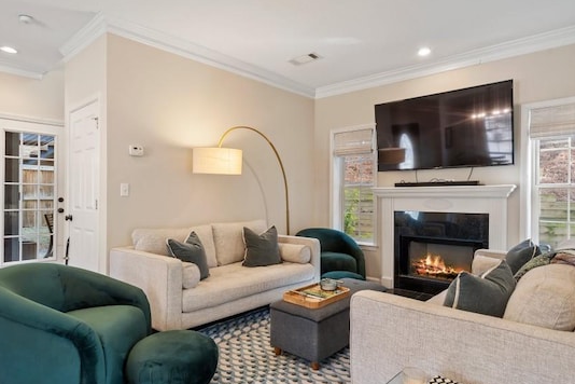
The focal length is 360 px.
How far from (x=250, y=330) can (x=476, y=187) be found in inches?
109

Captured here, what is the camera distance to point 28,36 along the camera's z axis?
362 centimetres

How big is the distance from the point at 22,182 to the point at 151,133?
7.77ft

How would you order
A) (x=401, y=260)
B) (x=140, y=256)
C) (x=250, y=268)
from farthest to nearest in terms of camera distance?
1. (x=401, y=260)
2. (x=250, y=268)
3. (x=140, y=256)

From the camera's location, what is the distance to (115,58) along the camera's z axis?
10.9 feet

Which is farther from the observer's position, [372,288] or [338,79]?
[338,79]

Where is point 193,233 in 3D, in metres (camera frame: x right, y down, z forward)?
(-0.90, 0.40, 3.42)

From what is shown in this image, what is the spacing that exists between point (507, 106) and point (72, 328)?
4.25 m

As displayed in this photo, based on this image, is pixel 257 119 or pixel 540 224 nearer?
pixel 540 224

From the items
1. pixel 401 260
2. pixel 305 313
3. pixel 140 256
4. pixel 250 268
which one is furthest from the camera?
pixel 401 260

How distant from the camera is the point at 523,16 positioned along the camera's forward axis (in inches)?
133

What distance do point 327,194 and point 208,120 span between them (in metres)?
2.11

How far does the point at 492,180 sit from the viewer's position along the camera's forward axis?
4.02m

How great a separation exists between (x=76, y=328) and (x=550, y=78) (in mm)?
4538

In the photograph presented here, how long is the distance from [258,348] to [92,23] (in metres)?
3.21

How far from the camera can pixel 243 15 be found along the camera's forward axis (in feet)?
10.7

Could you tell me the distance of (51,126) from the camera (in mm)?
4877

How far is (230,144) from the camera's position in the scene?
14.4 ft

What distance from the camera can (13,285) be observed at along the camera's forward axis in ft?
6.55

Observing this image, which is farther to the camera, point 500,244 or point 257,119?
point 257,119

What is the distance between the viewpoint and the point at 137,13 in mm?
3184

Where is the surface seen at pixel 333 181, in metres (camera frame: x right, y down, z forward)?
(0.66, -0.14, 5.29)

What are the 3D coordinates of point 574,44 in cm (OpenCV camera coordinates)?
(275, -140, 363)
